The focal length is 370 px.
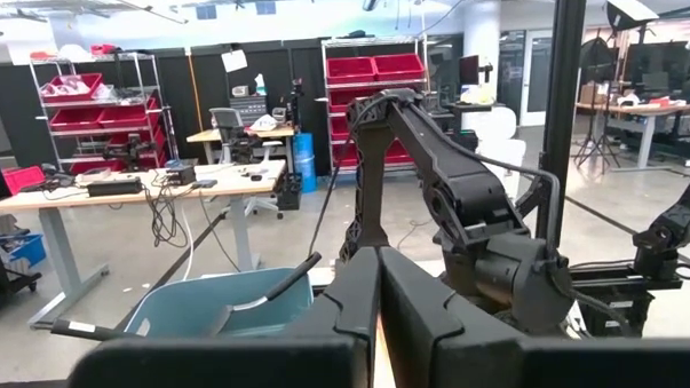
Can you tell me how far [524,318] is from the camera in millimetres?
317

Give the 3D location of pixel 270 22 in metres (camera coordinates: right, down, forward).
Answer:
(-0.978, -2.254, 4.896)

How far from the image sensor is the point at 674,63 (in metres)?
4.569

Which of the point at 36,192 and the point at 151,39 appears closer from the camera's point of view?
the point at 36,192

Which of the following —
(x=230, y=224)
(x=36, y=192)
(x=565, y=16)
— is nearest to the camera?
(x=565, y=16)

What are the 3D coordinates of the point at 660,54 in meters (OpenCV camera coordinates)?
(3.925, -1.733, 4.610)

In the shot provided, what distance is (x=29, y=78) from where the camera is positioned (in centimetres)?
442.7

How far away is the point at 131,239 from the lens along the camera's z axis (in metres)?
3.421

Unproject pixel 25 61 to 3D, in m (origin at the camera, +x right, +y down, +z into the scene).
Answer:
(-3.948, -1.640, 4.563)

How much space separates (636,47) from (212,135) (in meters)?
5.387

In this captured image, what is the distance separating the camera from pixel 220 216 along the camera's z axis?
144.67 inches

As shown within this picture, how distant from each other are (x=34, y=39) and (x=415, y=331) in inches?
247.59

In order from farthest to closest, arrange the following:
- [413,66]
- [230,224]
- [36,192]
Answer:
[413,66]
[230,224]
[36,192]

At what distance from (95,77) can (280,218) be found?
2.959 m

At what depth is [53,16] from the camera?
4.630 metres

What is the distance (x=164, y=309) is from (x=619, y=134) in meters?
5.954

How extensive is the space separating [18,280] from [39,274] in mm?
158

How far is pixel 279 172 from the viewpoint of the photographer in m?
2.248

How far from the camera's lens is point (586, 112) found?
16.494 ft

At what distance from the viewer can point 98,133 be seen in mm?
4456

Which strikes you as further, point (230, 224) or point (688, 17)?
point (688, 17)

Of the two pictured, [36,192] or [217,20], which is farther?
[217,20]

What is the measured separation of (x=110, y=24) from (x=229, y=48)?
1539 mm
